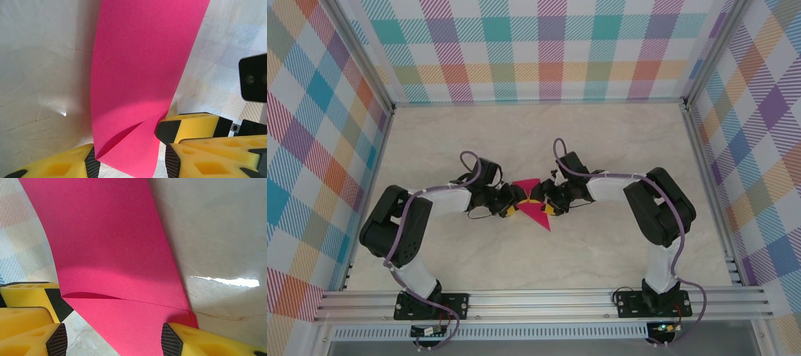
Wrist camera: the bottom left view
What's the left-right, up-down, front-back correction to get the jaws on the paper at [104, 241]?
[1] left 0.5 cm; up 3.9 cm; forward 2.2 cm
[2] left 0.5 cm; down 3.9 cm; forward 2.2 cm
[1]

